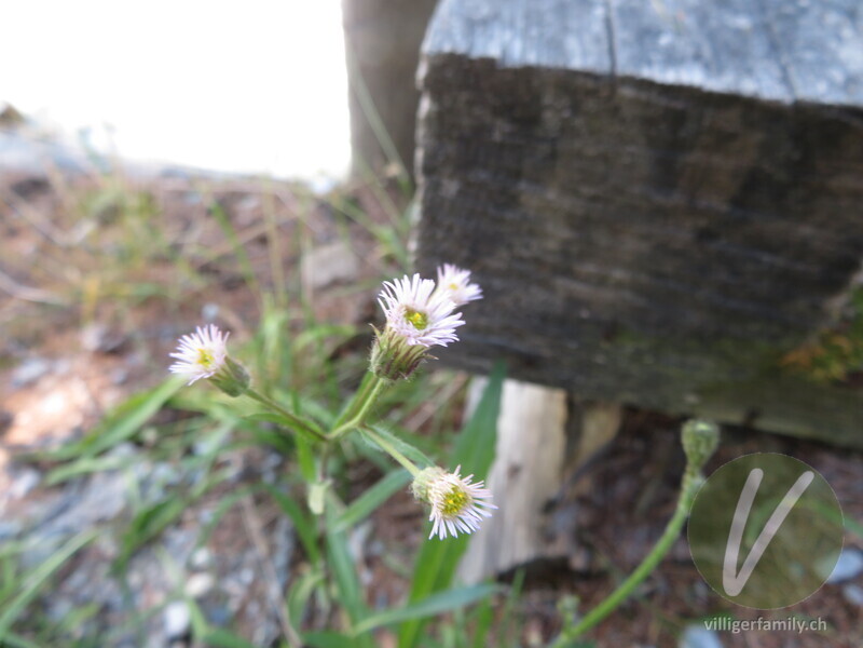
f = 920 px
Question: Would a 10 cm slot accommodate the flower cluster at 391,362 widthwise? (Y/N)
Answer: Y

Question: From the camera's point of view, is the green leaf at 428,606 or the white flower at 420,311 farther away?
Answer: the green leaf

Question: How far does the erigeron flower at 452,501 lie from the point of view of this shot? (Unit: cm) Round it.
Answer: roughly 17 cm

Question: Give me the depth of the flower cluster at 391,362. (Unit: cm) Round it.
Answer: roughly 17 cm

